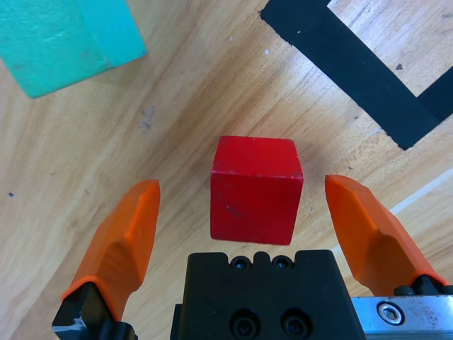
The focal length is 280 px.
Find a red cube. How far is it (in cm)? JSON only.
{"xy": [256, 188], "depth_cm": 12.1}
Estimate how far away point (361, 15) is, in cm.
11.9
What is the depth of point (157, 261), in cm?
21.2
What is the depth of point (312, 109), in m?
0.142
